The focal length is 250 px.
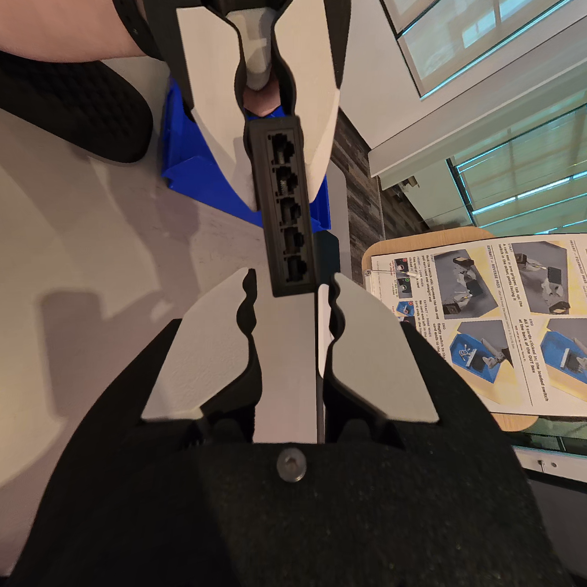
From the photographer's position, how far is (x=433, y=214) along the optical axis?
15.181 ft

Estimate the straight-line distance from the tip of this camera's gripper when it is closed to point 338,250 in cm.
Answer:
58.4

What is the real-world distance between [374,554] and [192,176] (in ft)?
1.279

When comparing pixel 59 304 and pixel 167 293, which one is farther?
pixel 167 293

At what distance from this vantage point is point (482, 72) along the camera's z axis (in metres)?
2.486

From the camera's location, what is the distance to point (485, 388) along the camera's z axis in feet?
1.256

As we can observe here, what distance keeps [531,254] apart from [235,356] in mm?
549

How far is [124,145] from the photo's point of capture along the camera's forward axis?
31.6cm

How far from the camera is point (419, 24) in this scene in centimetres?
218.3

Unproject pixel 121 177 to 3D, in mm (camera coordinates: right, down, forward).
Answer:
(-225, -152, 322)

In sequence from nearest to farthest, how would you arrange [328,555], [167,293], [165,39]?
[328,555] < [165,39] < [167,293]

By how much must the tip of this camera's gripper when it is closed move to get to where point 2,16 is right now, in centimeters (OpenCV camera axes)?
(-22.9, -20.9, 5.2)

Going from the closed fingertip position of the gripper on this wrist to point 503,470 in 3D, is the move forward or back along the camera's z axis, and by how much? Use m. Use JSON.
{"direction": "back", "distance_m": 0.091}

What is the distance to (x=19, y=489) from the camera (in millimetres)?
213

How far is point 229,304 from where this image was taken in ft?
0.323

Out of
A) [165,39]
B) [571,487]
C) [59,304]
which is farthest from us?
[571,487]

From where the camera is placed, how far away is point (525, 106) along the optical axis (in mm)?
2508

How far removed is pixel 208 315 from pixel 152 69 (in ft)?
1.633

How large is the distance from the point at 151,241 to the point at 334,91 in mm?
300

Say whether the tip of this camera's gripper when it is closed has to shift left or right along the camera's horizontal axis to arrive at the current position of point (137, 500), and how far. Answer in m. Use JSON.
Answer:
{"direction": "left", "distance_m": 0.027}

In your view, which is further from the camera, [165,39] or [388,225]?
[388,225]

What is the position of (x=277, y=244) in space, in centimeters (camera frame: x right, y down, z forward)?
(-0.8, -2.4, 12.2)

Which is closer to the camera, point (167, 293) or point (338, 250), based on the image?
point (167, 293)

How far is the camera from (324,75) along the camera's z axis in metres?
0.123

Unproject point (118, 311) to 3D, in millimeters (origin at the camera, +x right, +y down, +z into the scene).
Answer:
(-207, 21, 290)

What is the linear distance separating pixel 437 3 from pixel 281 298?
3139 millimetres

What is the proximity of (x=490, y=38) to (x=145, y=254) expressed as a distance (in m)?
3.630
